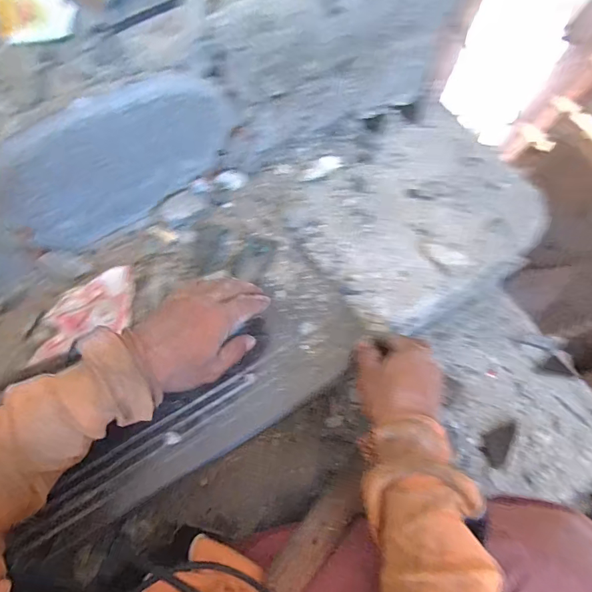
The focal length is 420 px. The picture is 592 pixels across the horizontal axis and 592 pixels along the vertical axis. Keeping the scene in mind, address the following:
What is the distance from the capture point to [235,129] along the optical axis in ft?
1.618

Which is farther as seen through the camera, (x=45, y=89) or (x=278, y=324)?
(x=278, y=324)

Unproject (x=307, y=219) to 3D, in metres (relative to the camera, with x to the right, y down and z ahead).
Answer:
(0.012, -0.090, 0.526)

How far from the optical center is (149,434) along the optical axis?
39.9 centimetres

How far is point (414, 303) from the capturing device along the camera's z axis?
1.645 feet

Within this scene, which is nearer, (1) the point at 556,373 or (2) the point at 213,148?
(2) the point at 213,148

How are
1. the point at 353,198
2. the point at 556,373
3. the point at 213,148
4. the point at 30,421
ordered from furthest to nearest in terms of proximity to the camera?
the point at 556,373 → the point at 353,198 → the point at 213,148 → the point at 30,421

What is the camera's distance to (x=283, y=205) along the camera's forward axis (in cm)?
53.4

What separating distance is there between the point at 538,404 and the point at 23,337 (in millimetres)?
677

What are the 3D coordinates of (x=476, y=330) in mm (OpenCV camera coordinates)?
(271, 55, 658)

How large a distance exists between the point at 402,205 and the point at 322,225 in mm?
103

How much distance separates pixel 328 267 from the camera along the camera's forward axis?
50.1cm

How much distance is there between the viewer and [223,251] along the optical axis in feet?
1.620

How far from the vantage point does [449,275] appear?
51.1cm

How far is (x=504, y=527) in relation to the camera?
1.202ft

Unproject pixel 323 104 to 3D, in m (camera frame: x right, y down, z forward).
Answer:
(0.030, -0.230, 0.544)

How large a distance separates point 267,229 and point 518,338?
0.417 m

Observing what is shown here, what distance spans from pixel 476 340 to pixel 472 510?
1.231 ft

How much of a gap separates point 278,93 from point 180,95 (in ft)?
0.384

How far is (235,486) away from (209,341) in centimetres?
30.0

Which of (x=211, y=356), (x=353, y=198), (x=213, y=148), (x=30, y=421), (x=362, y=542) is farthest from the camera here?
(x=353, y=198)

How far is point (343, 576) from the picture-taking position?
1.204ft
